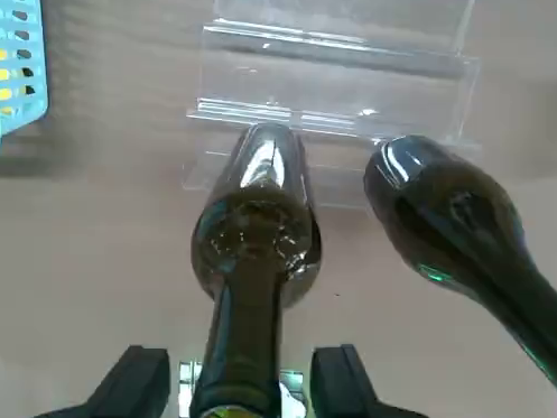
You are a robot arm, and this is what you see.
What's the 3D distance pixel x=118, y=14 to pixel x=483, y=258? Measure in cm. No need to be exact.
48 centimeters
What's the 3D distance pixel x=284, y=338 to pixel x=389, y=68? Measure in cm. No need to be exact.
41 centimeters
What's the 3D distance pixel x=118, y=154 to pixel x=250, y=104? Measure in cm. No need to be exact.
19 centimeters
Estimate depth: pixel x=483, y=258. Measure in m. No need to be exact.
0.24 meters
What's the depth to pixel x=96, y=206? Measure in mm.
594 millimeters
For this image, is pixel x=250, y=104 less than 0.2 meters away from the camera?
No
